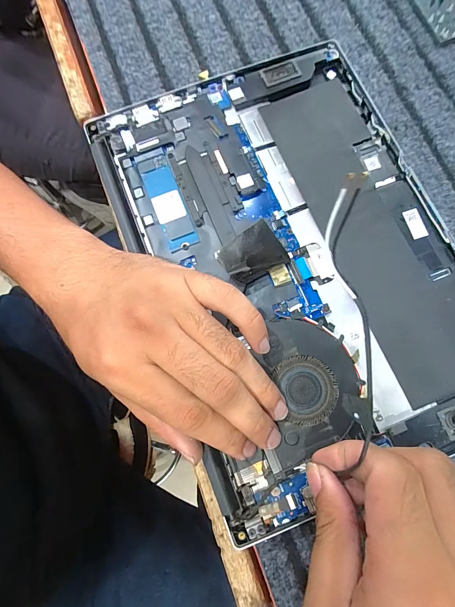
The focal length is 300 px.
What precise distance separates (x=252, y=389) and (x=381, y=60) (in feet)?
0.994

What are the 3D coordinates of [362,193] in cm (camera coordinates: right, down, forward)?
(10.1, -7.5, 22.5)

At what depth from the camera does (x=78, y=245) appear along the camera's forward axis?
19.9 centimetres

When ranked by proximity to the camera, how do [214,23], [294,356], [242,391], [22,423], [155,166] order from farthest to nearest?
[214,23]
[22,423]
[155,166]
[294,356]
[242,391]

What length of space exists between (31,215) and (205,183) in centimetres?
11.6

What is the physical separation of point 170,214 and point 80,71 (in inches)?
7.25

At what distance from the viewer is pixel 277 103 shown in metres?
0.264

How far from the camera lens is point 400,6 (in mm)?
301

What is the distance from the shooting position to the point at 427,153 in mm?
243

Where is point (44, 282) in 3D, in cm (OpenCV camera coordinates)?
(-10.2, -0.7, 18.7)

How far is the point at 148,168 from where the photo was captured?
0.823 ft

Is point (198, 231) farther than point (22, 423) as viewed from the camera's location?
No

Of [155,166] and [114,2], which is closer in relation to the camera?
[155,166]

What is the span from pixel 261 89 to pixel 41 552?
1.417ft

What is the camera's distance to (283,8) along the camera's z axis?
31.6 cm

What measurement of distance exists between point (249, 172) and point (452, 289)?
16.4 cm

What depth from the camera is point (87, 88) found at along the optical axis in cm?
31.6

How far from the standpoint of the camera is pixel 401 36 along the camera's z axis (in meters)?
0.289

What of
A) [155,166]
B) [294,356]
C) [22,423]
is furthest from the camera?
[22,423]

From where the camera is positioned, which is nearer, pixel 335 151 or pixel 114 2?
pixel 335 151

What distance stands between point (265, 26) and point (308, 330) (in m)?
0.284

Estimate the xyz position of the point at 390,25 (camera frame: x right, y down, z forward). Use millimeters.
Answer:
(148, -233, 296)

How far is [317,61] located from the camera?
0.891 ft
